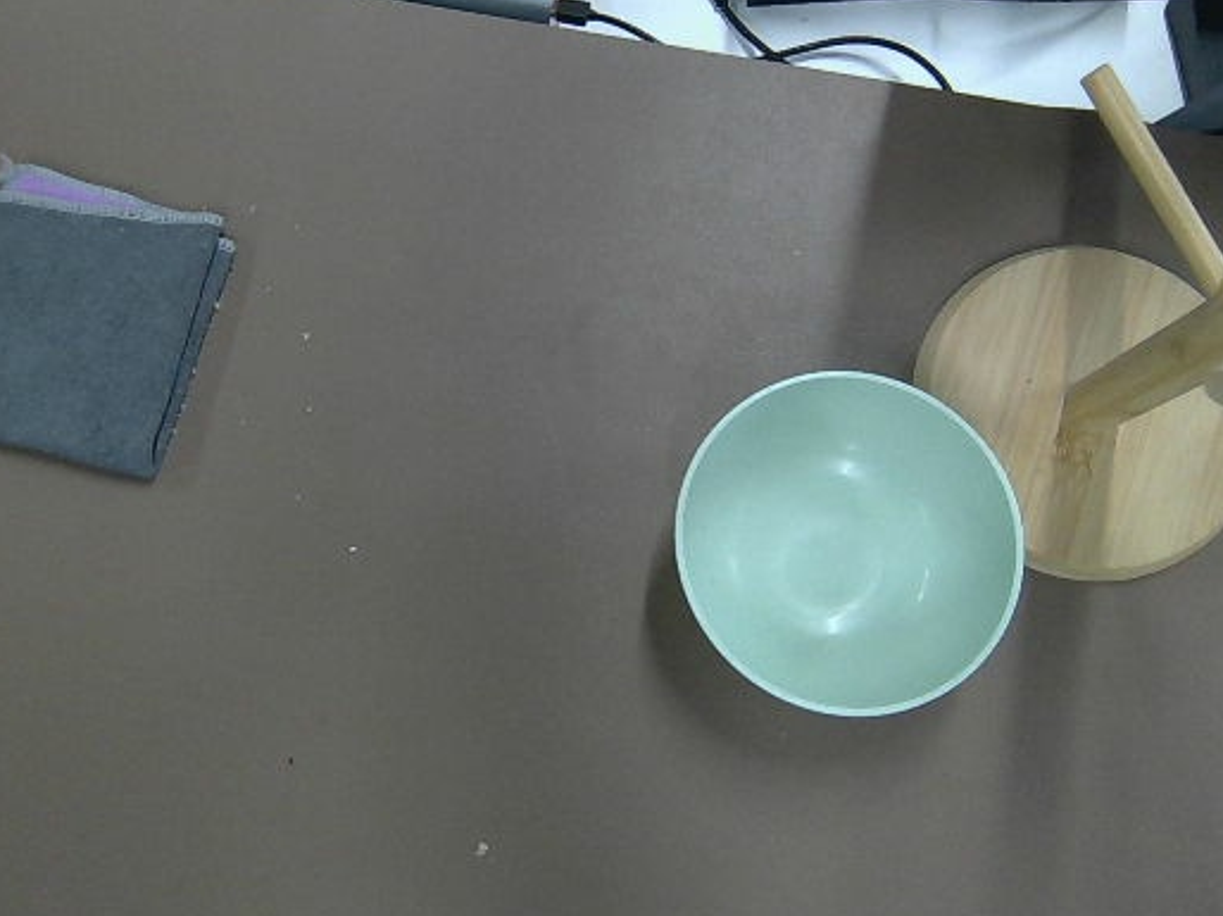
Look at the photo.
> is the green bowl near (848, 519) thinner than 9 cm across
No
> From this vantage point, how far off is the green bowl near (848, 519)? Measure in centimeters. Roughly is fine. Number only.
47
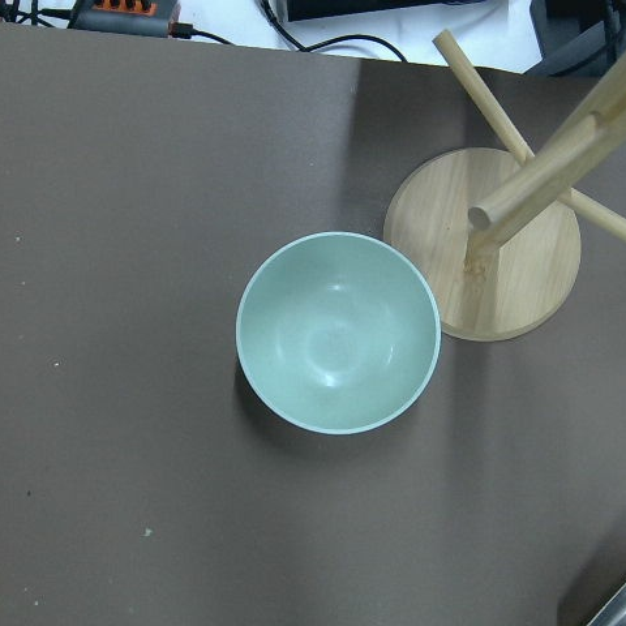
> From this vantage point, how far off is the green bowl near (337, 333)? Measure in centimeters. Roughly is fine. Number only.
44
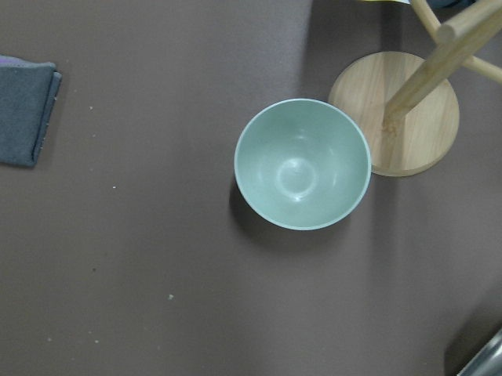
> From this vantage point, how far off is the green bowl near (302, 160)? Measure in centimeters. Roughly is fine. Number only.
40
